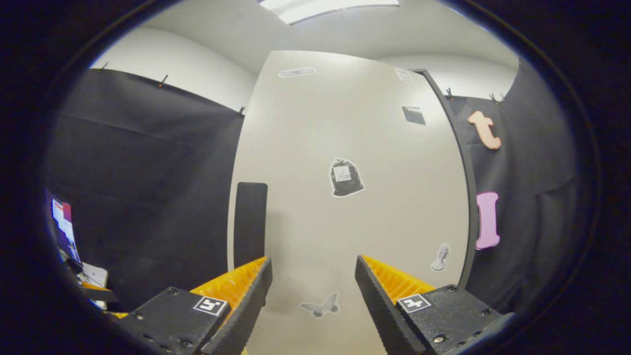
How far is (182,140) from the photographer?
2.619 ft

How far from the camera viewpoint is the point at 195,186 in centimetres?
79.5

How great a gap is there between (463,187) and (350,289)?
0.254 metres

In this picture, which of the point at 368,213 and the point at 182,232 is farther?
the point at 182,232

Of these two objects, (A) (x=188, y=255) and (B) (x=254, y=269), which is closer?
(B) (x=254, y=269)

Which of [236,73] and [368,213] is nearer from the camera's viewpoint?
[368,213]

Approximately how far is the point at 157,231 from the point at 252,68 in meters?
2.008

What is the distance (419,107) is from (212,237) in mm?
943

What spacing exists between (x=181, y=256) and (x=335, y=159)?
90.6 cm

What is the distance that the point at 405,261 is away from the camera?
0.190 m

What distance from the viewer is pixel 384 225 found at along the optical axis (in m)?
0.207

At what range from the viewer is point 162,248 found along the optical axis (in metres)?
0.611

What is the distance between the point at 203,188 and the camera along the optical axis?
2.618 feet

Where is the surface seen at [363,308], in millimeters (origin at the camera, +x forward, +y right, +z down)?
(167, 64, 189)

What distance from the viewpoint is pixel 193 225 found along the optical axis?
0.705 meters

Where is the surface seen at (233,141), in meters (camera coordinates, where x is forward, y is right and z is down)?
(0.952, -0.474, -0.245)

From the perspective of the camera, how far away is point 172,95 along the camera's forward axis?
0.656 m

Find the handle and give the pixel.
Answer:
[250, 224]
